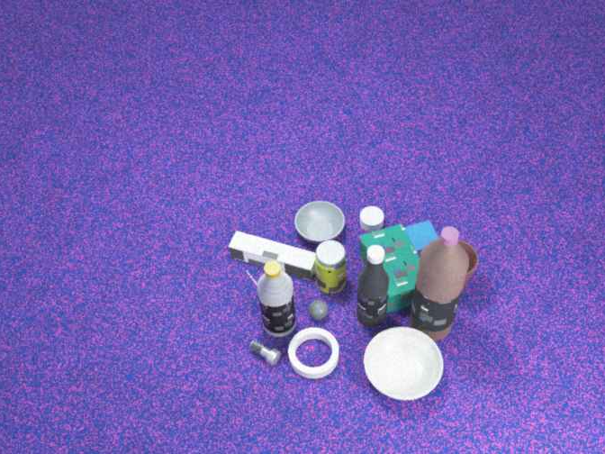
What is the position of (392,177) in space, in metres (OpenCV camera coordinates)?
(0.215, -0.120, 1.684)

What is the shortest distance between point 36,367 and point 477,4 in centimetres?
155.1

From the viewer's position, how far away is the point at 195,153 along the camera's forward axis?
175.3cm

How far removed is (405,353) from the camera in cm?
140.3

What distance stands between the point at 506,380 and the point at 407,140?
0.660 m

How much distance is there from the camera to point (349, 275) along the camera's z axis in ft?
4.999

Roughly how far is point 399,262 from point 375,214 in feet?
0.545

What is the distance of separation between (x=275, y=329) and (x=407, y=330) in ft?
0.867

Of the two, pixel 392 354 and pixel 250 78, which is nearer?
pixel 392 354

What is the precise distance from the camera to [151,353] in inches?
56.33

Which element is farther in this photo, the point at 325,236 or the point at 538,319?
the point at 325,236

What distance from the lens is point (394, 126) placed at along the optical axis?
1783mm

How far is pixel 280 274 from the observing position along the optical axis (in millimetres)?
1314

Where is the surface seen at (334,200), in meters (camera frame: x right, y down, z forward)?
(0.075, -0.062, 1.648)

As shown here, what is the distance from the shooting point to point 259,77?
191.0cm

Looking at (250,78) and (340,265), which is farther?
(250,78)

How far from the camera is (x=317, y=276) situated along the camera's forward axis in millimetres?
1467
